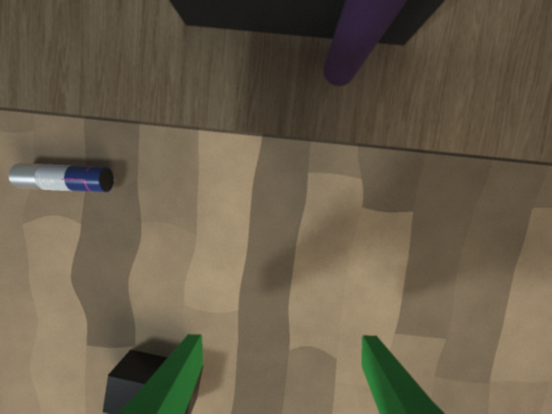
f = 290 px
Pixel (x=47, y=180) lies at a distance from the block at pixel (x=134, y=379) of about 11.7 cm.
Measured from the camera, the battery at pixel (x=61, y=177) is 15.7 cm away.
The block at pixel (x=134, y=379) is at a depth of 16.0 cm.
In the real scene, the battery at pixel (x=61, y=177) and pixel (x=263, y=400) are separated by 17.5 cm, point to point.
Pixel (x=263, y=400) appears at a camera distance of 18.3 cm.
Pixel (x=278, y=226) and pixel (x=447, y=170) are 9.9 cm apart.
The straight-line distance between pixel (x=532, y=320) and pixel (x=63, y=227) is 28.2 cm.
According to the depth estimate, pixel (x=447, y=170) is 16.3 cm from the camera.
